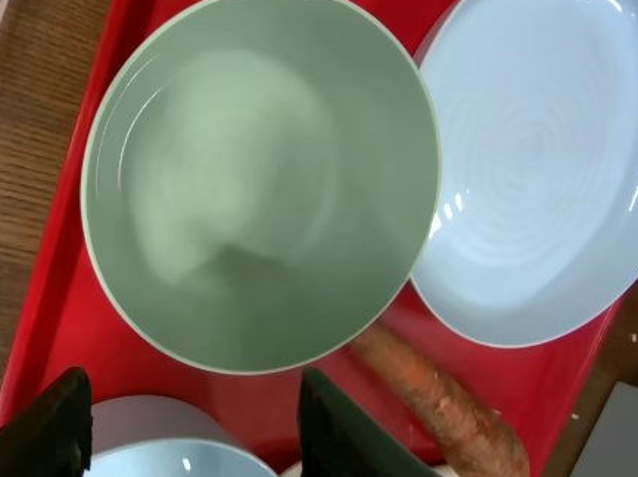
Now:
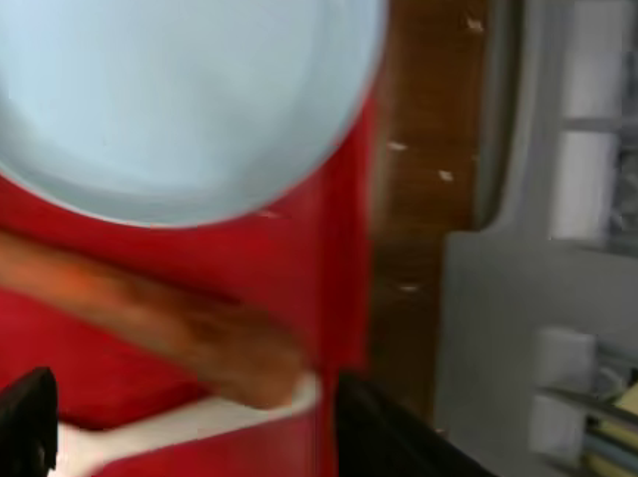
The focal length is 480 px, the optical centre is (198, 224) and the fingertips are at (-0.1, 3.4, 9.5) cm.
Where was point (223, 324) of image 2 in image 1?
[490, 425]
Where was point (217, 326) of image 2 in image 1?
[487, 425]
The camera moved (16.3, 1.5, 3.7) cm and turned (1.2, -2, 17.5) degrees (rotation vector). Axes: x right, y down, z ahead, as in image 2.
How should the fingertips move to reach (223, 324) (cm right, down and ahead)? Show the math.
In image 1: (490, 425)
Lens distortion: small
Without the rotation = (490, 425) rotated by (-1.2, 2, -17.5) degrees = (566, 339)
Disparity in x = 566 - 223 = 343 px
Pixels from centre = 566 - 198 = 368 px
Depth = (focal length * move right - pixels from centre * move ahead) / disparity = (480 * 16.3 - 368 * 3.7) / 343 = (7824 - 1361.6) / 343 = 6462.4 / 343 = 18.8 cm
Right of the camera = (x - centre x) * depth / focal length = (223 - 198) * 18.8 / 480 = 1.0 cm
Down from the camera = (y - centre y) * depth / focal length = (324 - 224) * 18.8 / 480 = 3.9 cm
From the fingertips = (right, down, depth) - fingertips = (1.0, 3.9, 18.8) - (-0.1, 3.4, 9.5) = (1.1, 0.5, 9.3) cm
If I closed now, would that point be between the fingertips? no
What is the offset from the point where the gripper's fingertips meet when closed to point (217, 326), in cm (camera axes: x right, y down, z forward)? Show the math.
In image 1: (487, 425)
Lens distortion: small
Without the rotation = (487, 425) rotated by (-1.2, 2, -17.5) degrees = (563, 340)
Disparity in x = 563 - 217 = 346 px
Pixels from centre = 563 - 198 = 365 px
Depth = (focal length * move right - pixels from centre * move ahead) / disparity = (480 * 16.3 - 365 * 3.7) / 346 = (7824 - 1350.5) / 346 = 6473.5 / 346 = 18.7 cm
Right of the camera = (x - centre x) * depth / focal length = (217 - 198) * 18.7 / 480 = 0.7 cm
Down from the camera = (y - centre y) * depth / focal length = (326 - 224) * 18.7 / 480 = 4.0 cm
From the fingertips = (right, down, depth) - fingertips = (0.7, 4.0, 18.7) - (-0.1, 3.4, 9.5) = (0.8, 0.6, 9.2) cm
If I closed now, would that point be between the fingertips? no
